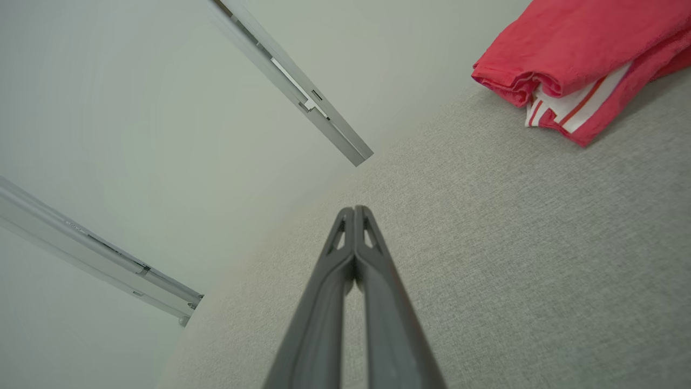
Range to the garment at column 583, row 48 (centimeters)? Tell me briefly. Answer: The camera sees the garment at column 583, row 48 at a depth of 18.4 centimetres.
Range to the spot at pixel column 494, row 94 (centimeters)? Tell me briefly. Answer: The camera sees the spot at pixel column 494, row 94 at a depth of 33.7 centimetres.
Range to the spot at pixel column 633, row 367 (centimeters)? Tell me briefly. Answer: The camera sees the spot at pixel column 633, row 367 at a depth of 12.0 centimetres.
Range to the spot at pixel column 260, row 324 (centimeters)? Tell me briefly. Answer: The camera sees the spot at pixel column 260, row 324 at a depth of 36.0 centimetres.
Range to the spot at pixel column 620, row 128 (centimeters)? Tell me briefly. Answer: The camera sees the spot at pixel column 620, row 128 at a depth of 19.1 centimetres.
